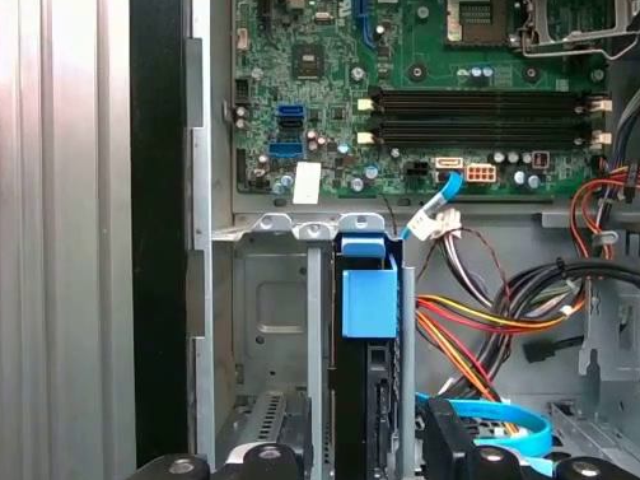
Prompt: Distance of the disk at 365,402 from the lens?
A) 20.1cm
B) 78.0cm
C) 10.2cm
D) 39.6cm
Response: A)

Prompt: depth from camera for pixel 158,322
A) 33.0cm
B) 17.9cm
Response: B)

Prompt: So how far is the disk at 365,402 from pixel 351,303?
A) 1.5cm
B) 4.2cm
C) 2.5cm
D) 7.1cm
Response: B)

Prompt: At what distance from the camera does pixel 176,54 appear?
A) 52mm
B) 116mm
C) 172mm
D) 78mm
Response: C)

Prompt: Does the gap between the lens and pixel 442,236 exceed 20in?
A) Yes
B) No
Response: B)

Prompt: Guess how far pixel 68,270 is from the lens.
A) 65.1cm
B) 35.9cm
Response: B)

